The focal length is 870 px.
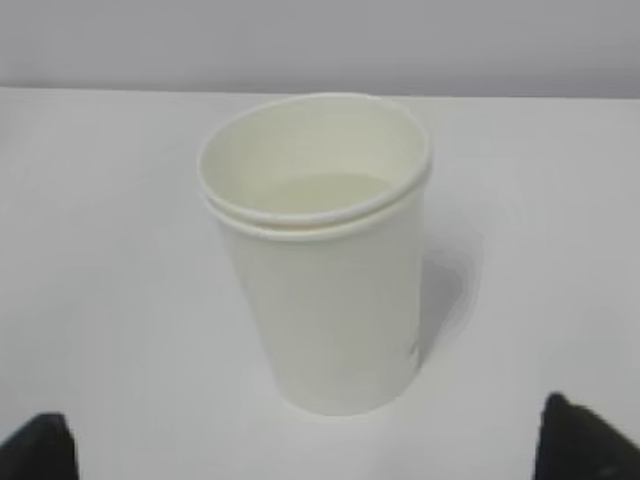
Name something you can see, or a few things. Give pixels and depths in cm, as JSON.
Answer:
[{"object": "cup", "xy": [321, 248], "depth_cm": 24.1}]

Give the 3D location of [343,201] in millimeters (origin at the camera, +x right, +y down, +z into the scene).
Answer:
(8, -13, 285)

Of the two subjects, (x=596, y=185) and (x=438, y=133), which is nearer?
(x=596, y=185)

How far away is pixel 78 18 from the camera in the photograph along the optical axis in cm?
54.0

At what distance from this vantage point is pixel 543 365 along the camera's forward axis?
29.7 centimetres

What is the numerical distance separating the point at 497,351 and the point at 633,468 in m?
0.215

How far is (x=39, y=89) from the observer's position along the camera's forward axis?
56.5cm

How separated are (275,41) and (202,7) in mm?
46

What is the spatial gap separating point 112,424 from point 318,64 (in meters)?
0.269

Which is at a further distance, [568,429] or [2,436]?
[2,436]

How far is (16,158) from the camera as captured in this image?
0.489 meters

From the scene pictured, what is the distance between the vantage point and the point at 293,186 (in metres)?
0.297

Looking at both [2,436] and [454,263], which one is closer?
[2,436]

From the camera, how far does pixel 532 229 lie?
0.362m

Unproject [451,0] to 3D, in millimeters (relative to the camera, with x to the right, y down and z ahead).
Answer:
(68, -124, 459)

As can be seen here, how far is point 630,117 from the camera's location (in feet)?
1.387

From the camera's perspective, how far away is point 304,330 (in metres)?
0.267

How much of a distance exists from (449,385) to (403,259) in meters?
0.060
